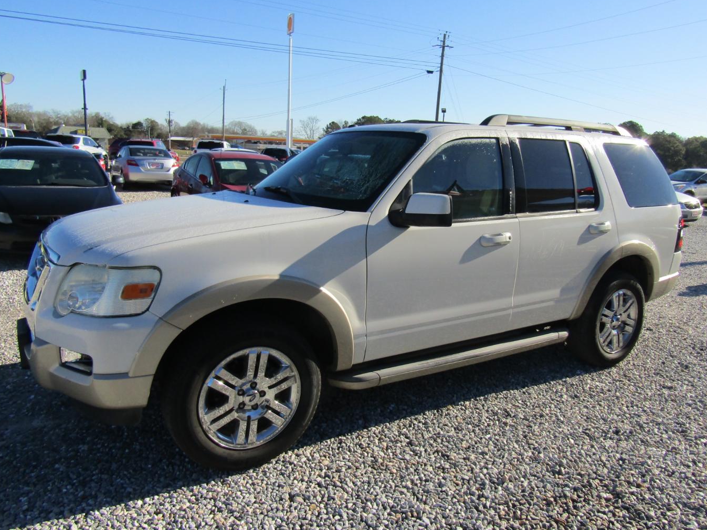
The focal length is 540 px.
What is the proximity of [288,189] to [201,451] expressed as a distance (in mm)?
1758

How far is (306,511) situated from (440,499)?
2.26ft

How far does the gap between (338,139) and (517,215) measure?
140 centimetres

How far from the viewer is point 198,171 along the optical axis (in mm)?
10683

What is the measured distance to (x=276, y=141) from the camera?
261 ft

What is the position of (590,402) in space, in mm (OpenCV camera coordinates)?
(1740, 1008, 3949)

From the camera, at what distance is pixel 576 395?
406 cm

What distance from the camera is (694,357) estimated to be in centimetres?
492

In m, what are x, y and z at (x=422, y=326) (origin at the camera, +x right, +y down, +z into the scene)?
(0.44, 0.39, 3.38)

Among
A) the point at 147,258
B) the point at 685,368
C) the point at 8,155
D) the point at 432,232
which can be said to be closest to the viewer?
the point at 147,258

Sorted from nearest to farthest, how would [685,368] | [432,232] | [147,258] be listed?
[147,258]
[432,232]
[685,368]

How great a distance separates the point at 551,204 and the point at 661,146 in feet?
164

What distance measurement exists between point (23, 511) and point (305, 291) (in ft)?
5.47

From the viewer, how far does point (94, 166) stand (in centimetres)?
838

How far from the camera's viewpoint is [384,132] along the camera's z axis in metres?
3.73

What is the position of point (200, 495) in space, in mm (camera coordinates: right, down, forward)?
(-776, 1165, 2757)

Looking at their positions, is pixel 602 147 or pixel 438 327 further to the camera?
pixel 602 147

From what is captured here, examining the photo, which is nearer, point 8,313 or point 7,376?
point 7,376

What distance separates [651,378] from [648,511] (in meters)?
1.94

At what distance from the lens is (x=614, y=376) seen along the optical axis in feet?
14.6

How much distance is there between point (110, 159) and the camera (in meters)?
31.3

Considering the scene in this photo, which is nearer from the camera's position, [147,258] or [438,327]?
[147,258]

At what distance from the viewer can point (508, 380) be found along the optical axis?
14.1 ft
